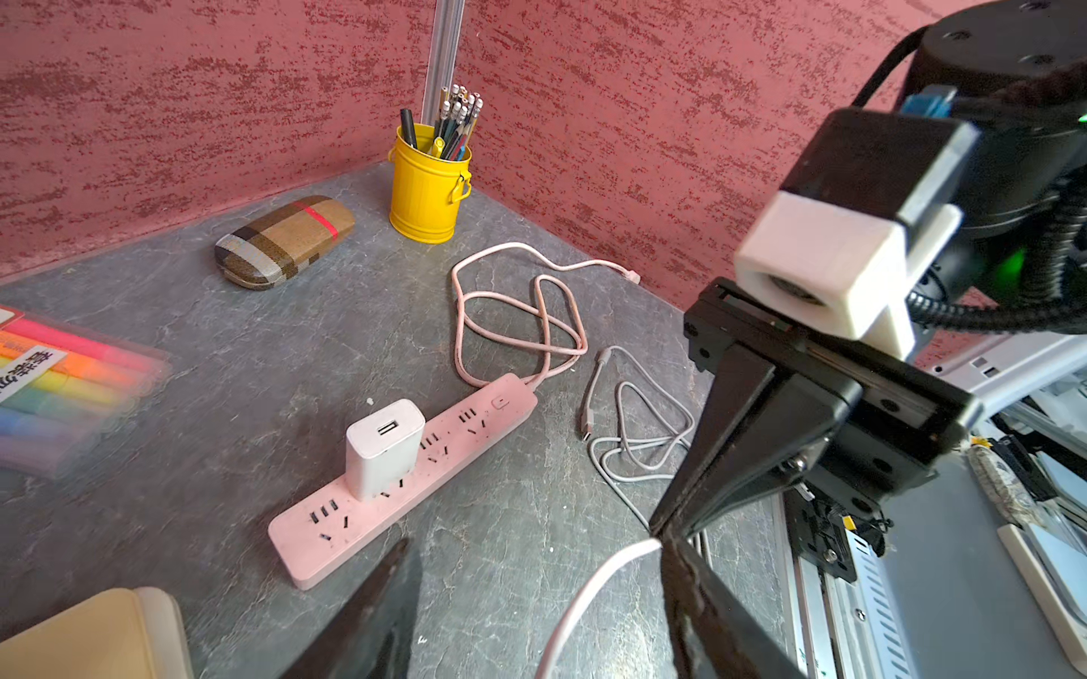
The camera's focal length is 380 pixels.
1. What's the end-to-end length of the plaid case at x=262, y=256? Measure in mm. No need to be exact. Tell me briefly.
Estimated 152 millimeters.
